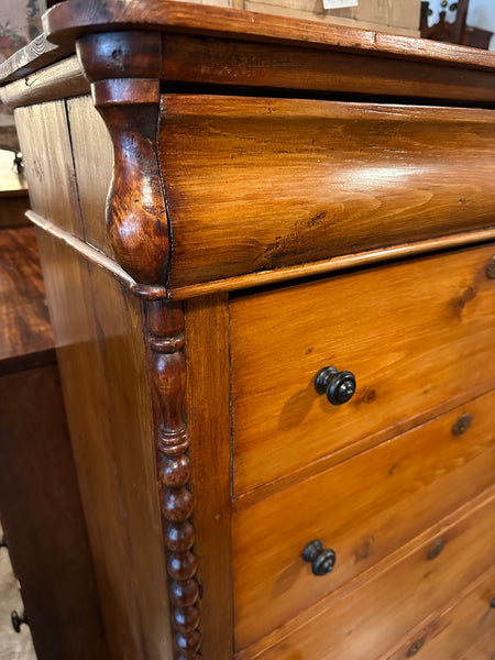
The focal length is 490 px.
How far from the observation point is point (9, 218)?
52.9 inches

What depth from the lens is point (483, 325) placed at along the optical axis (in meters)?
0.67

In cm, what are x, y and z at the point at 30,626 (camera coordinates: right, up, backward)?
(-44, -60, -100)

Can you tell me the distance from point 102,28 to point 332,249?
0.25 metres

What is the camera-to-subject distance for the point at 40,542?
3.10 feet

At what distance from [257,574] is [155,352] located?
328 mm

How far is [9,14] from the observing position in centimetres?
114

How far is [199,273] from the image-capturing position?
38 centimetres

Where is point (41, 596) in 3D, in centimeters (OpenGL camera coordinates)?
(-41, -53, -98)

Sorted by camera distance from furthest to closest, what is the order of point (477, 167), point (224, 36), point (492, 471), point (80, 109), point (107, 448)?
point (492, 471), point (107, 448), point (477, 167), point (80, 109), point (224, 36)

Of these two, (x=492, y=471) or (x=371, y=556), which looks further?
(x=492, y=471)

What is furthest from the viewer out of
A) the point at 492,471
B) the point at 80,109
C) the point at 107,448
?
the point at 492,471

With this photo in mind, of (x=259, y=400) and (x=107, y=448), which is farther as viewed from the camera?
(x=107, y=448)

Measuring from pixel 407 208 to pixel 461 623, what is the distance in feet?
3.05

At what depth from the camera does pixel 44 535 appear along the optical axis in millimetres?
943

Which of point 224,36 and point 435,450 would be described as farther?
point 435,450

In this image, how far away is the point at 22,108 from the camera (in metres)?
0.66

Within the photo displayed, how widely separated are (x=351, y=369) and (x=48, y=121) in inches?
17.2

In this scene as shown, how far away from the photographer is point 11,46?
1166 millimetres

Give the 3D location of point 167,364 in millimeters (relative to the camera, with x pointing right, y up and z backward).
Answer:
(-66, -29, -408)

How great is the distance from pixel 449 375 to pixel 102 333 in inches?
18.0

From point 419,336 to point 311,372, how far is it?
6.7 inches

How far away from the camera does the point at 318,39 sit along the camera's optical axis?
343 mm
